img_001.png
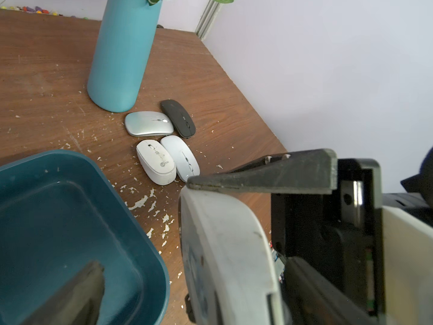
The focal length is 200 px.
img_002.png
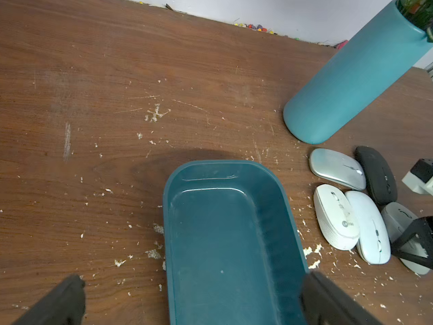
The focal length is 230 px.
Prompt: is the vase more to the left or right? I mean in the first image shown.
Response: Left

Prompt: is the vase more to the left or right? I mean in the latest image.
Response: Right

